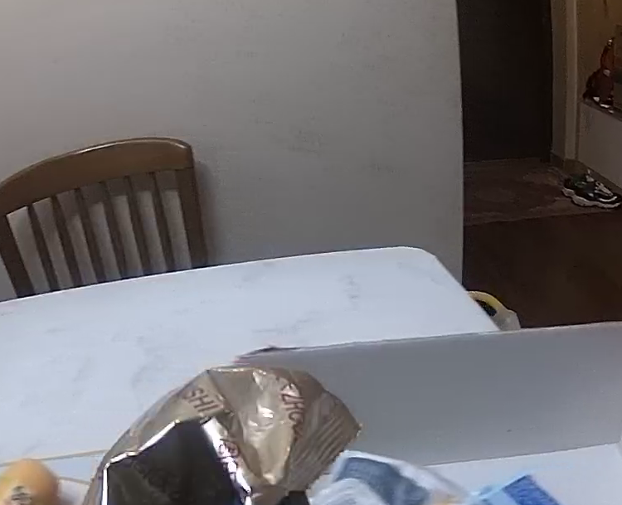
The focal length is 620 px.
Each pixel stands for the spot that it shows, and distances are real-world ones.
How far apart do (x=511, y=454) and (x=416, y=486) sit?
0.338 ft

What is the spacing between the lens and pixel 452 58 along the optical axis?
1313mm

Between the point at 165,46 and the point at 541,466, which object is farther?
the point at 165,46

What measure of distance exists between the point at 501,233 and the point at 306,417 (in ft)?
8.194

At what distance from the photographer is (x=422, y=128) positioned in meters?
1.369

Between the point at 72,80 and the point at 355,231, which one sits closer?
the point at 72,80

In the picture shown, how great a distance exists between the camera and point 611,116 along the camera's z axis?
2.616 metres

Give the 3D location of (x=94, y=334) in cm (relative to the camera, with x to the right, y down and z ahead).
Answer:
(-23.0, 8.3, 62.6)

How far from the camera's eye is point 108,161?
1224 mm

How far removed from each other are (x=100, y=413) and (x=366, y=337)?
0.838 ft

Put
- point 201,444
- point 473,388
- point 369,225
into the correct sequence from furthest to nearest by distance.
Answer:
point 369,225, point 473,388, point 201,444

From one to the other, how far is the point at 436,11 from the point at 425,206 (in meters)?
0.463

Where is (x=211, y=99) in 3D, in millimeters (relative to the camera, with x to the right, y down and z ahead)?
(-203, -329, 1272)

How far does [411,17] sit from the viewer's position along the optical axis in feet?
4.134

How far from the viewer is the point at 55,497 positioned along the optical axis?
396mm

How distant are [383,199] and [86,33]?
751 mm

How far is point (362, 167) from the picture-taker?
138.7 cm

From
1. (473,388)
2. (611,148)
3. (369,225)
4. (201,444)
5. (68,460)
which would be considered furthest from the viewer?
(611,148)

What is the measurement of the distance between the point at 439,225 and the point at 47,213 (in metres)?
0.904

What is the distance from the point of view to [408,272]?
2.248 ft

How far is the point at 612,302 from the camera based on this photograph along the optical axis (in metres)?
1.989

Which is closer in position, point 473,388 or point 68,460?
point 473,388

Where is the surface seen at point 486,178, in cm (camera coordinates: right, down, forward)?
(86.3, -38.2, 296.6)
